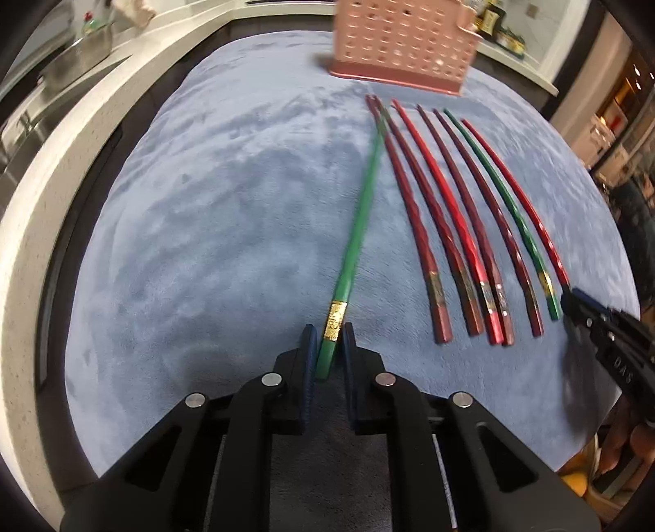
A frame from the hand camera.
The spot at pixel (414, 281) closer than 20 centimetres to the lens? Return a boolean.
true

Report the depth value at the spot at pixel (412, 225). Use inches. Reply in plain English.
Along the camera's viewing axis, the spot at pixel (412, 225) is 6 inches out.

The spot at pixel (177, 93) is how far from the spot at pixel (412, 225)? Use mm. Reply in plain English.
The straight-line distance between the spot at pixel (412, 225) and the spot at pixel (177, 93) is 330 millimetres.

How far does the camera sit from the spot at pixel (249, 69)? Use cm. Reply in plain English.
Seen from the camera, the spot at pixel (249, 69) lies at a depth of 24 centimetres.

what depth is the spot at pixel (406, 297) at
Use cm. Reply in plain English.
The depth of the spot at pixel (406, 297) is 13 centimetres.

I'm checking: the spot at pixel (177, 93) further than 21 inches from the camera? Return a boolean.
false

